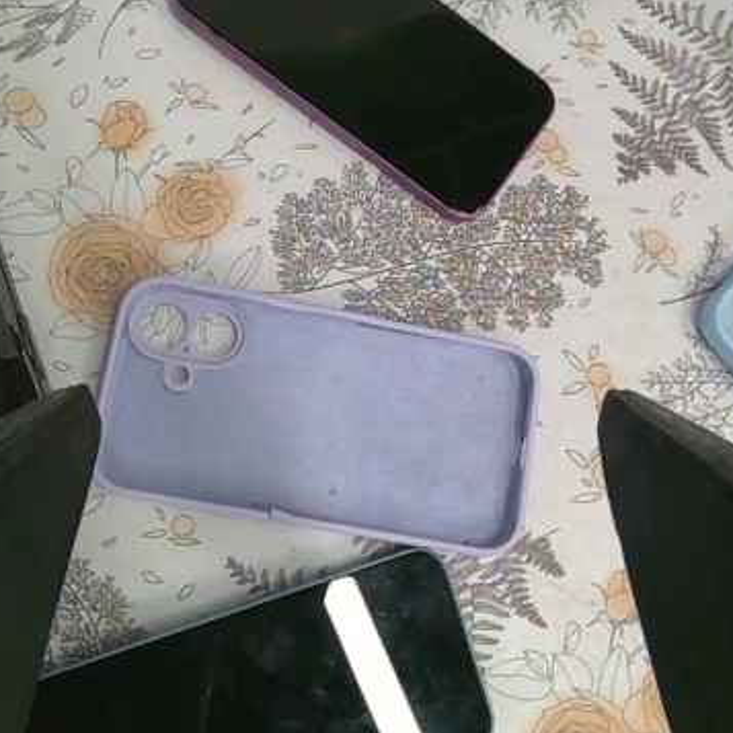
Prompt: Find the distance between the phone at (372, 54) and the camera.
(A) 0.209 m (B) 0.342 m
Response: B

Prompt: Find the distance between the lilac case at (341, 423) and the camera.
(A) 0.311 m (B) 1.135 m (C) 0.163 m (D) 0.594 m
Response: A

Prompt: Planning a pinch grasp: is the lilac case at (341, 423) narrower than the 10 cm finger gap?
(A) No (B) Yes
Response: B

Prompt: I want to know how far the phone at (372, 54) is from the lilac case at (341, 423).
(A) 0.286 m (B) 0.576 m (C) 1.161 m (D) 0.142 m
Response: D

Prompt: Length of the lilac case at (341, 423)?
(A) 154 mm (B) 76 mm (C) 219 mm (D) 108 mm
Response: A

